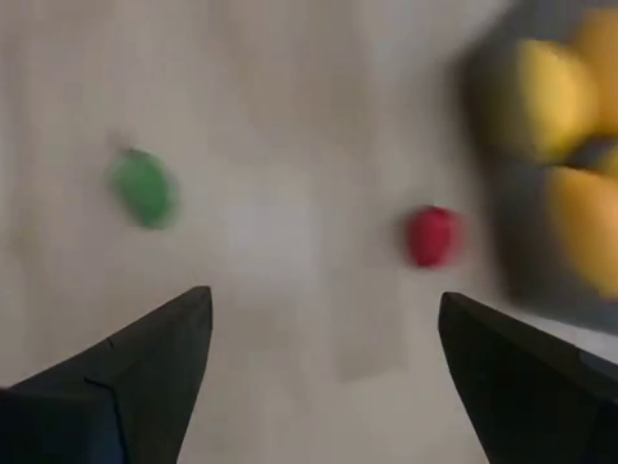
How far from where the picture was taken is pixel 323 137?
0.242m

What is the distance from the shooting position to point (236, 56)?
0.761ft

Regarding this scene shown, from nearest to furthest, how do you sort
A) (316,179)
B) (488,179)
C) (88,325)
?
1. (88,325)
2. (316,179)
3. (488,179)

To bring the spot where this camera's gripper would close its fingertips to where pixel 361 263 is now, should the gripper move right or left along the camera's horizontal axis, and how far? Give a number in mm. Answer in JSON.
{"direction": "right", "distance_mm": 23}

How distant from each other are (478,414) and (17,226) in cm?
20.6

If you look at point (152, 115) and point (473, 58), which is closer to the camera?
point (152, 115)

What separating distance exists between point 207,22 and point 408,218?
160 mm

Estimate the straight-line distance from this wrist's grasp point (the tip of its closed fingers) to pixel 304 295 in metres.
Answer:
0.121

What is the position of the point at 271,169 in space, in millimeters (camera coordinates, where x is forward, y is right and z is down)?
(231, -21, -34)

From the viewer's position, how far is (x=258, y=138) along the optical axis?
0.757ft

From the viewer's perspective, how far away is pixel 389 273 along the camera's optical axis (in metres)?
0.245

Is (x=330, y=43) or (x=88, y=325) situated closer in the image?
(x=88, y=325)

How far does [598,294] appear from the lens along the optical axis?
8.58 inches

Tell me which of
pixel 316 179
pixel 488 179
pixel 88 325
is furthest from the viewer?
pixel 488 179

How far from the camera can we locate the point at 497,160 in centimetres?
24.8

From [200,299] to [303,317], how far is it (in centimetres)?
13.7

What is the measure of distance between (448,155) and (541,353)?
20.9 cm

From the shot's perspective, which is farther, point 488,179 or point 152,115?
point 488,179

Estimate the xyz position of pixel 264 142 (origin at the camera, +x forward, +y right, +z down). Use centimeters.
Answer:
(23.1, -2.5, -5.0)

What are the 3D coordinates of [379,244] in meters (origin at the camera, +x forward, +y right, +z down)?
(0.245, 0.040, 0.007)

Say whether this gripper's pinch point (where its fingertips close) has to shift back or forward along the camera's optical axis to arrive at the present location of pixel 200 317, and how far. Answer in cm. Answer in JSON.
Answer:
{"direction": "back", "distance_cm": 1.8}

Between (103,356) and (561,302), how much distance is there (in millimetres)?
231

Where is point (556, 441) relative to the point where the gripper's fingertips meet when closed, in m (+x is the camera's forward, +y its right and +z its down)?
(-0.041, 0.034, 0.015)

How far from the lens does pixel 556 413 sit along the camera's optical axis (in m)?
0.069

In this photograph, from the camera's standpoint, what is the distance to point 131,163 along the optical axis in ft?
0.623

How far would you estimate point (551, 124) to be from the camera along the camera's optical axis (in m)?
0.229

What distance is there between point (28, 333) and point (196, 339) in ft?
0.481
